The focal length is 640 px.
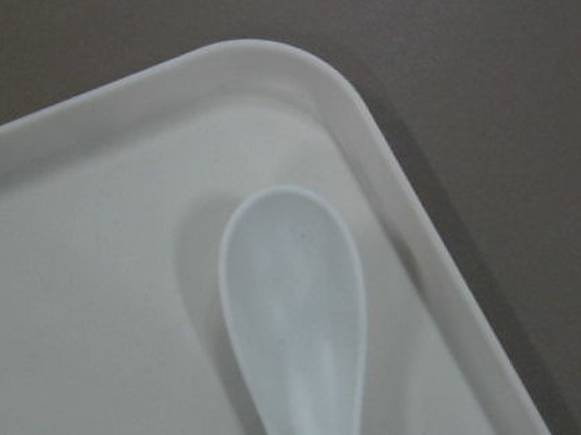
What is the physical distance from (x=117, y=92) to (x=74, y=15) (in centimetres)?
3.7

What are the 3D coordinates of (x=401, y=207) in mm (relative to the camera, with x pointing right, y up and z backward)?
(31, 3, -177)

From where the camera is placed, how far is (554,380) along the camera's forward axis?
0.17 metres

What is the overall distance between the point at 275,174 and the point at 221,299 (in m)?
0.04

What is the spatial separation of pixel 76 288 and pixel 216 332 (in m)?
0.04

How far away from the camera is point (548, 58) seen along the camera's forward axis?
201 mm

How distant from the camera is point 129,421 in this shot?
0.16 metres

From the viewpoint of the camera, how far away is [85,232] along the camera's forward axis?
179 mm

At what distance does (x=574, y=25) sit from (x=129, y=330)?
0.547 ft

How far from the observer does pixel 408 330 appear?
0.17m

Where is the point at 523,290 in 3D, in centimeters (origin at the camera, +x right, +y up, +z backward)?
(6.7, -2.1, -17.8)

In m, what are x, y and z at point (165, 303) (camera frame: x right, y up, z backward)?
(-0.033, -0.023, -0.173)

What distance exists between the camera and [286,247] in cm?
17.1

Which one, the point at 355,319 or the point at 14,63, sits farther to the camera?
the point at 14,63

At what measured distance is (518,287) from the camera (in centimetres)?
17.9

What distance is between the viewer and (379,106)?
0.19 metres

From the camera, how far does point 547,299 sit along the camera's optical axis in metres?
0.18

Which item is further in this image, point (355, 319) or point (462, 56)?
point (462, 56)

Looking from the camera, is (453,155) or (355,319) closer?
(355,319)

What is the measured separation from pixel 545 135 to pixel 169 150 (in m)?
0.11

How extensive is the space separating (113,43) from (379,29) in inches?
3.18
